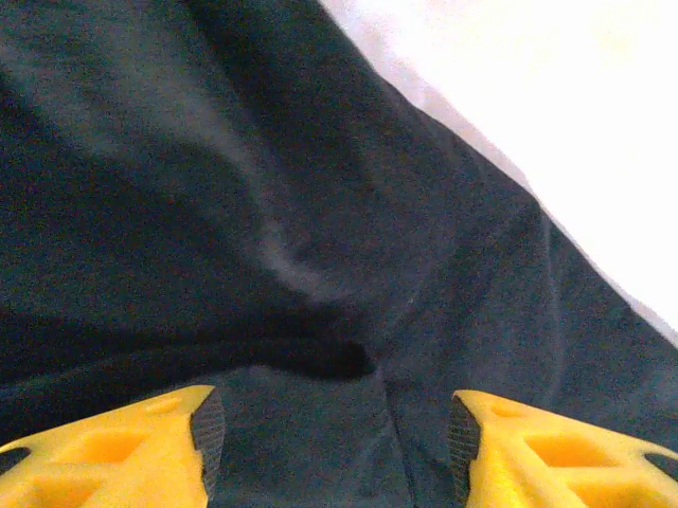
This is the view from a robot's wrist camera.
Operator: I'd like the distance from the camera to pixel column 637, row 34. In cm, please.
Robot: ~17.1 cm
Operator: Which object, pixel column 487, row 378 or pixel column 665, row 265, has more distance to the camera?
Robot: Pixel column 665, row 265
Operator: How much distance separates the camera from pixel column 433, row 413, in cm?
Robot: ~17.8 cm
